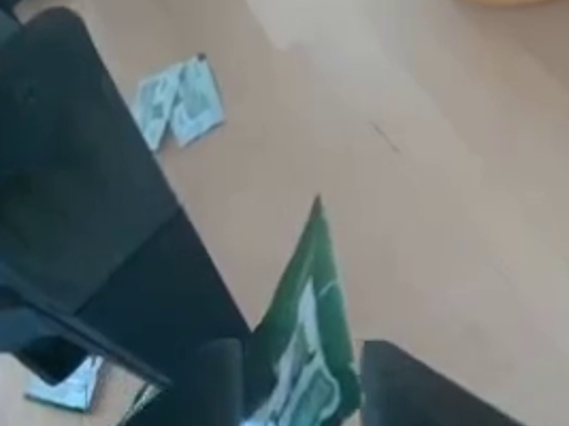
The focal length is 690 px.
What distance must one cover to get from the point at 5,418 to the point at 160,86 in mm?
220

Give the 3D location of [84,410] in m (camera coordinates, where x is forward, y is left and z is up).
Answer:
(0.347, 0.104, -0.102)

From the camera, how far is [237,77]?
413mm

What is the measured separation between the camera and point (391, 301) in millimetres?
301

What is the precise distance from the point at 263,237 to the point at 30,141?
218 mm

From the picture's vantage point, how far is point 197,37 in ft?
1.471

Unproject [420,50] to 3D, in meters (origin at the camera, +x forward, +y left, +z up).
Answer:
(0.359, -0.068, 0.081)

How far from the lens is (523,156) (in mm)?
306

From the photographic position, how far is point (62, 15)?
0.135 m

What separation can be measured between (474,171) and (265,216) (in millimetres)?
104

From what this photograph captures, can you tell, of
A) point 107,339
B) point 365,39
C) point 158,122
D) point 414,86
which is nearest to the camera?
point 107,339

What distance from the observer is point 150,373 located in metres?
0.127

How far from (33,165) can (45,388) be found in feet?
0.867

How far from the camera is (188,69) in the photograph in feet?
1.423

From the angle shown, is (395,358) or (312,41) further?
(312,41)

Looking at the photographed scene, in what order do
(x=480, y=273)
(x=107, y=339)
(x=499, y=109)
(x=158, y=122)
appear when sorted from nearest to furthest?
(x=107, y=339)
(x=480, y=273)
(x=499, y=109)
(x=158, y=122)

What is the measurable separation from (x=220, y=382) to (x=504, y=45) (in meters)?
0.292

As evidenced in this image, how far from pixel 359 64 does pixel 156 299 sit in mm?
270

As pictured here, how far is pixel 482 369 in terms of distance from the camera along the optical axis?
270 millimetres

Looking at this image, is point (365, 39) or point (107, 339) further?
point (365, 39)

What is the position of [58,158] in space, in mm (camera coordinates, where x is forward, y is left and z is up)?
(136, 45, 11)

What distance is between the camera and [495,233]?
295 millimetres
